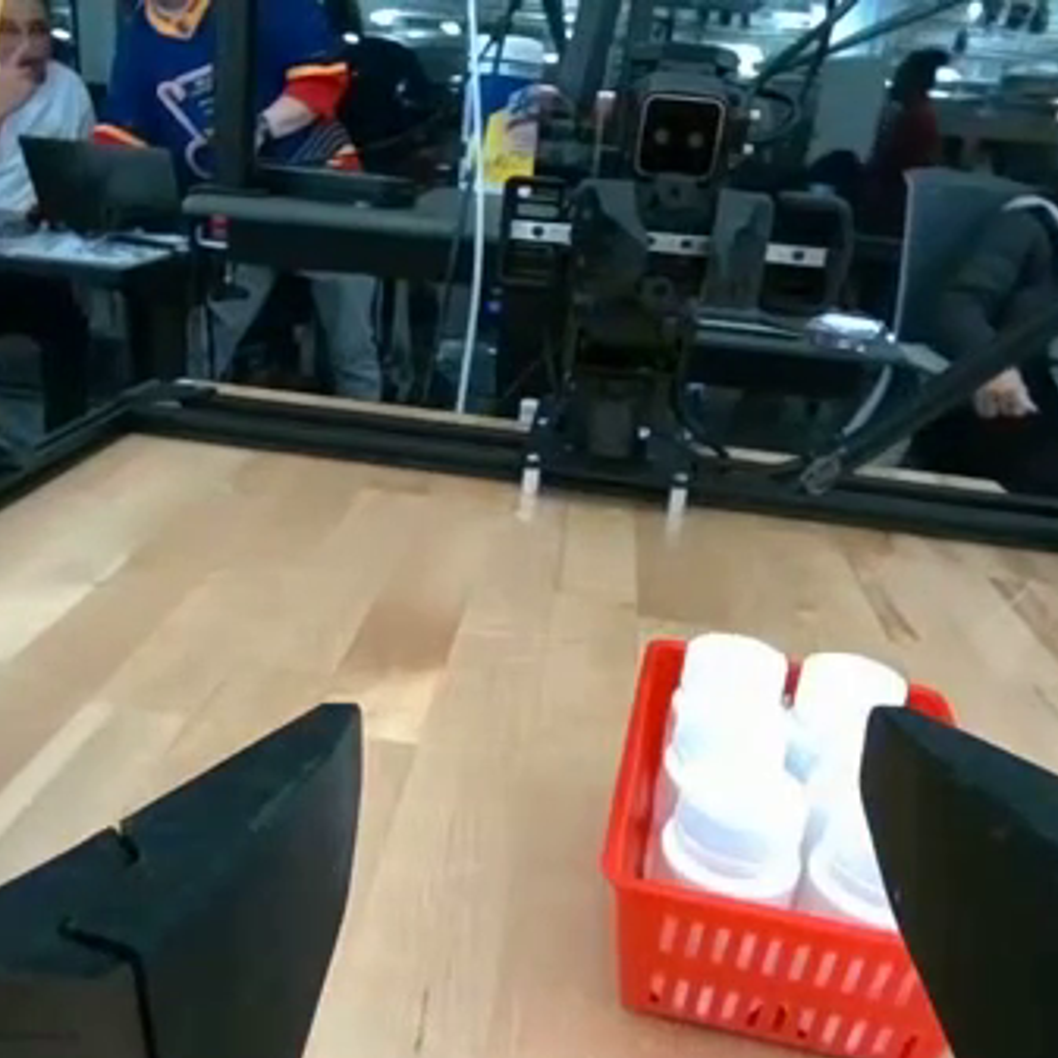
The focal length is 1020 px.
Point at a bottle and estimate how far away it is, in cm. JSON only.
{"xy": [729, 833], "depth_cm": 29.4}
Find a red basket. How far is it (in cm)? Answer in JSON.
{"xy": [773, 974], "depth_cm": 28.7}
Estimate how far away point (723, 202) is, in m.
0.552
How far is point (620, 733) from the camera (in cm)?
45.9
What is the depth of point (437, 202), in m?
1.211
